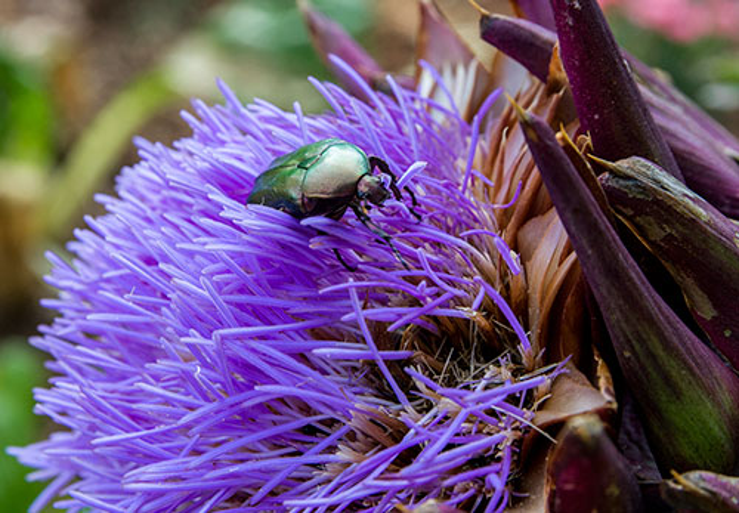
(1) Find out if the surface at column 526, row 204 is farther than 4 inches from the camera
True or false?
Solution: true
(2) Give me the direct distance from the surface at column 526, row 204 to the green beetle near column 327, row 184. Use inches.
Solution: 1.0 inches
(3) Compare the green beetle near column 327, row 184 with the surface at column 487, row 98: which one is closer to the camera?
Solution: the green beetle near column 327, row 184
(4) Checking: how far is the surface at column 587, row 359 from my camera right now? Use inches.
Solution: 6.2 inches
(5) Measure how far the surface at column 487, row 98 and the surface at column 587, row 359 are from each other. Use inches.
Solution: 2.1 inches
